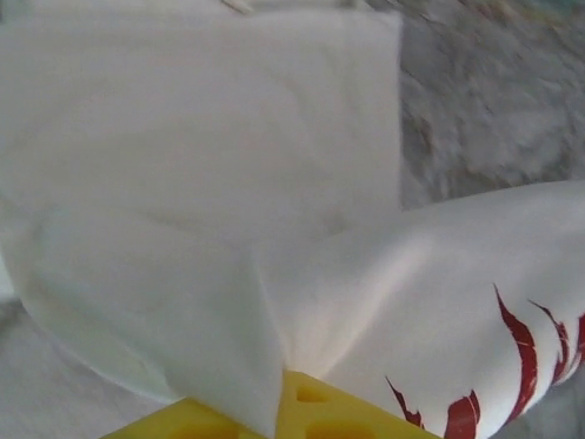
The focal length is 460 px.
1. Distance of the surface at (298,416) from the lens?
It's roughly 0.072 metres from the lens.
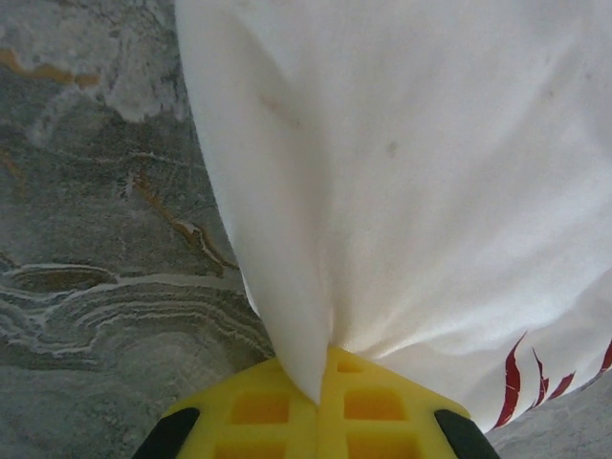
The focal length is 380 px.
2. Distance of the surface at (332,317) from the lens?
It's roughly 0.096 metres from the lens.
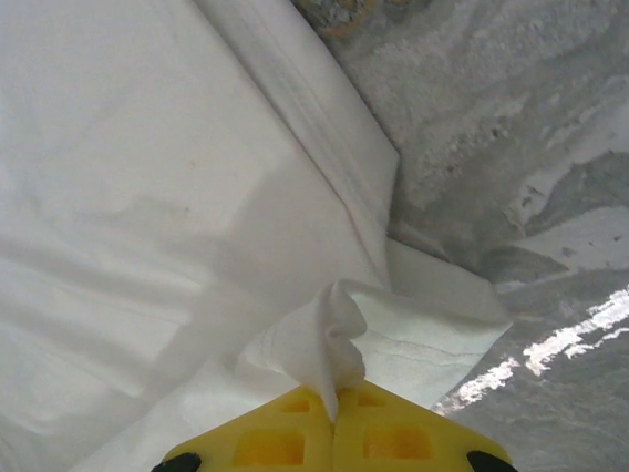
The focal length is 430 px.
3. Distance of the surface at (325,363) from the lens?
It's roughly 0.086 metres from the lens.
